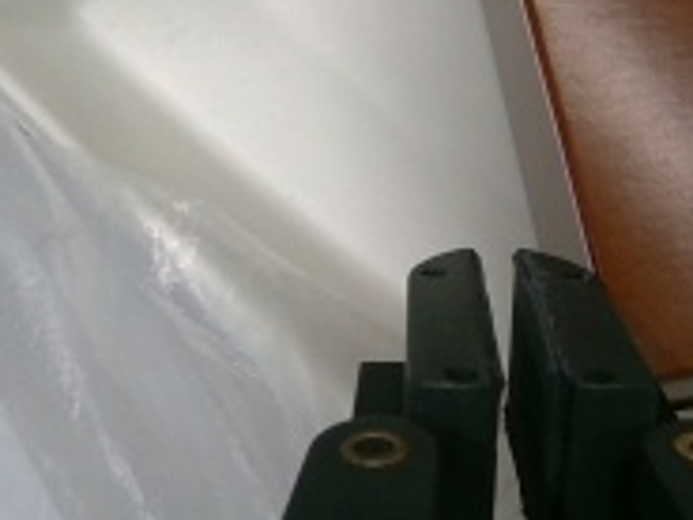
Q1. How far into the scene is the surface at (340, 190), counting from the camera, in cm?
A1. I'd say 15.7cm.

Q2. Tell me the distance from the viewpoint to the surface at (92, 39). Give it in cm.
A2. About 17.8cm from the camera.

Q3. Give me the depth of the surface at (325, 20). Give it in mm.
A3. 170mm, roughly.

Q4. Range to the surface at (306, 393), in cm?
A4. 14.0cm, roughly.

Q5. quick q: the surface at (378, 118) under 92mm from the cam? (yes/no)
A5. no

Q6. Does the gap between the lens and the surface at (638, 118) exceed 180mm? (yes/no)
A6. no

